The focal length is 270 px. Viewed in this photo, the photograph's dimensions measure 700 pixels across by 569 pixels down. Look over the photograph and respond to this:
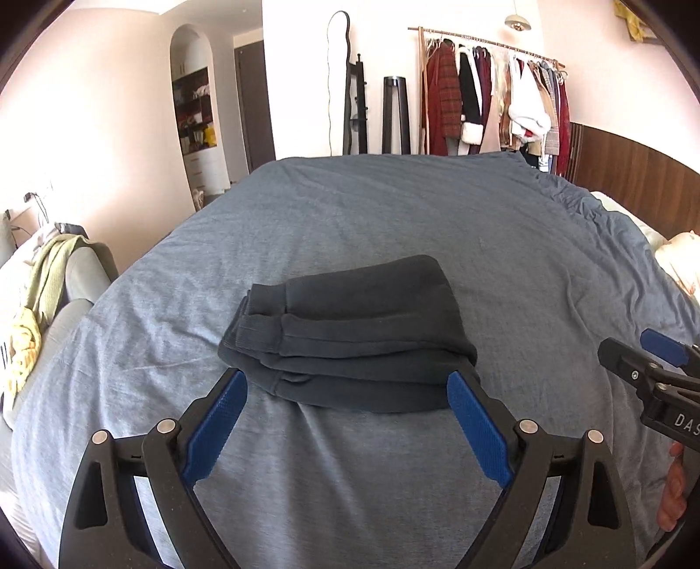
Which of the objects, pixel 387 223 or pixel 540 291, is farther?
pixel 387 223

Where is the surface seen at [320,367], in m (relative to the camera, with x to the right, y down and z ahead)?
(-0.028, 0.070, 0.268)

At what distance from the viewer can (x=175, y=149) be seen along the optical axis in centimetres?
185.2

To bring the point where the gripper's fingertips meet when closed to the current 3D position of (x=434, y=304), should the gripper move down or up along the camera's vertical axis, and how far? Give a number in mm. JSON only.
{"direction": "up", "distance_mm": 28}

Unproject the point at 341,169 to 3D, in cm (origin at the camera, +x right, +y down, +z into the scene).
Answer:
(-2.5, -54.9, 105.4)

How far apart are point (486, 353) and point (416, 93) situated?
1757 millimetres

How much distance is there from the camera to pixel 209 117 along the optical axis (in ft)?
8.419

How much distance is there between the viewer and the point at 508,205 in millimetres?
719

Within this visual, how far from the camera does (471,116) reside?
109.2cm

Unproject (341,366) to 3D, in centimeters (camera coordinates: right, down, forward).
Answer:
(-0.6, 6.7, 26.5)

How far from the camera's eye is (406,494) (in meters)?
0.184

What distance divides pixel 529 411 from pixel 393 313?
0.199m

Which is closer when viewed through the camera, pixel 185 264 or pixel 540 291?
pixel 540 291

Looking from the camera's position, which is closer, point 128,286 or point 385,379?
point 385,379

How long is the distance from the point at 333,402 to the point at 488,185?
0.986 metres

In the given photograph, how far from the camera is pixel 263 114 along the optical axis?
8.900 feet

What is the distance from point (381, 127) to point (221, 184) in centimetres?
235.2

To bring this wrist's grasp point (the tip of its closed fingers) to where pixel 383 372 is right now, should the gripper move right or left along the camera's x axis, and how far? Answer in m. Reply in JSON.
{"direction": "right", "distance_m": 0.035}

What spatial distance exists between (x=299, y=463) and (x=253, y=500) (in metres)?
0.058

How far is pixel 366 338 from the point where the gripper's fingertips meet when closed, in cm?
14.0

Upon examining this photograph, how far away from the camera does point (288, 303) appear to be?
0.318 meters

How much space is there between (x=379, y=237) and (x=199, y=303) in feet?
1.216

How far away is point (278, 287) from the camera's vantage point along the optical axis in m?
0.339

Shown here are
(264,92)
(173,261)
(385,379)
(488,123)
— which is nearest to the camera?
(385,379)

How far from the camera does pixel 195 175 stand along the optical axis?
9.711 ft

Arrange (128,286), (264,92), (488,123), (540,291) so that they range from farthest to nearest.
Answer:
(264,92) > (488,123) > (128,286) > (540,291)

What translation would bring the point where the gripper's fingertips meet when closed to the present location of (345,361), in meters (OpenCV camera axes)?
(-0.002, 0.028, 0.135)
